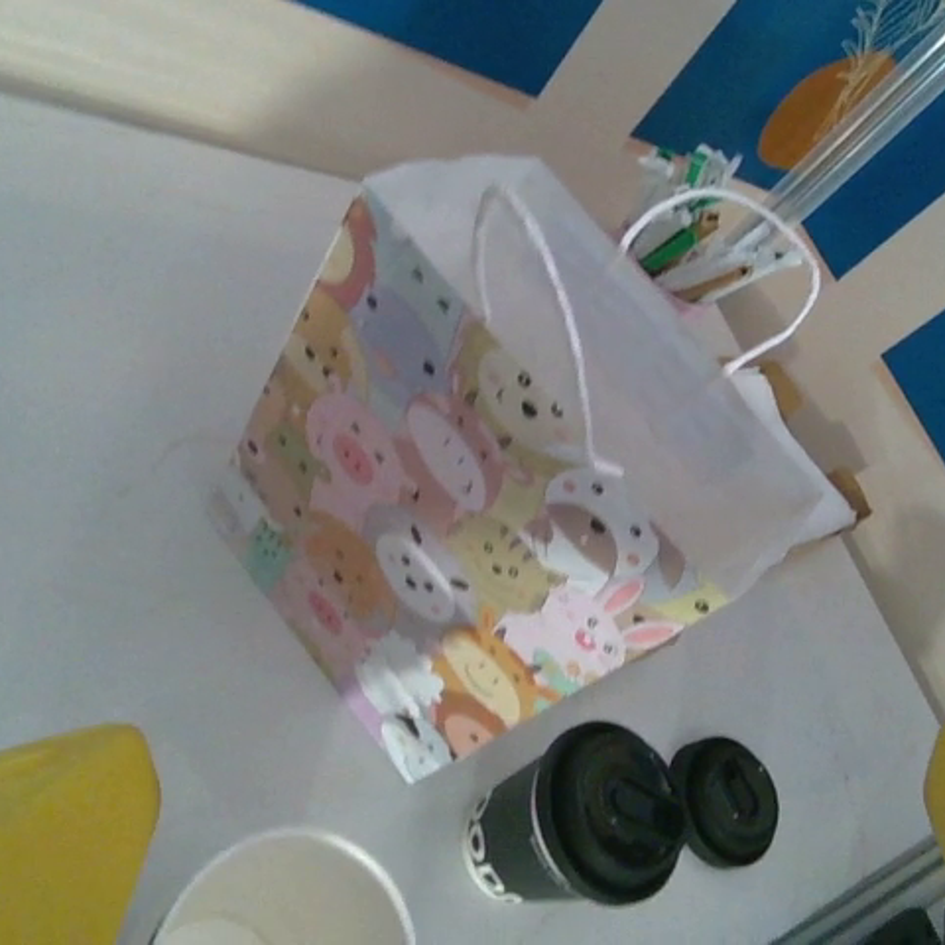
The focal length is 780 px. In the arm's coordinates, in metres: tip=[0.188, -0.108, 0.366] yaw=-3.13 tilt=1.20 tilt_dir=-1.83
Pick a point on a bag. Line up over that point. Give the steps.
Bag: pixel (501, 481)
Where the gripper would land: below the picture
Gap right in the picture ≈ 0.071 m
Gap up in the picture ≈ 0.156 m
Picture right, in the arm's axes = (cos(yaw), sin(yaw)) = (cos(-3.13), sin(-3.13)) = (-1.000, -0.012)
Picture up, in the arm's axes = (-sin(yaw), cos(yaw)) = (0.012, -1.000)
Move = gap right × picture right + gap up × picture up = 0.071 × (-1.000, -0.012) + 0.156 × (0.012, -1.000) = (-0.069, -0.157) m
Goal = tip + move = (0.188, -0.108) + (-0.069, -0.157) = (0.119, -0.265) m
Distance to move = √((-0.069)² + (-0.157)²) = 0.171 m
Already lined up (within 0.02 m)? 0.171 ≥ 0.02, so no
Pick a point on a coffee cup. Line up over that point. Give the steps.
Coffee cup: pixel (585, 825)
Where the gripper would land: below the picture
Gap right in the picture ≈ 0.182 m
Gap up in the picture ≈ 0.063 m
Picture right, in the arm's axes = (cos(yaw), sin(yaw)) = (cos(-3.13), sin(-3.13)) = (-1.000, -0.012)
Picture up, in the arm's axes = (-sin(yaw), cos(yaw)) = (0.012, -1.000)
Move = gap right × picture right + gap up × picture up = 0.182 × (-1.000, -0.012) + 0.063 × (0.012, -1.000) = (-0.181, -0.065) m
Goal = tip + move = (0.188, -0.108) + (-0.181, -0.065) = (0.007, -0.173) m
Distance to move = √((-0.181)² + (-0.065)²) = 0.192 m
Already lined up (within 0.02 m)? 0.192 ≥ 0.02, so no
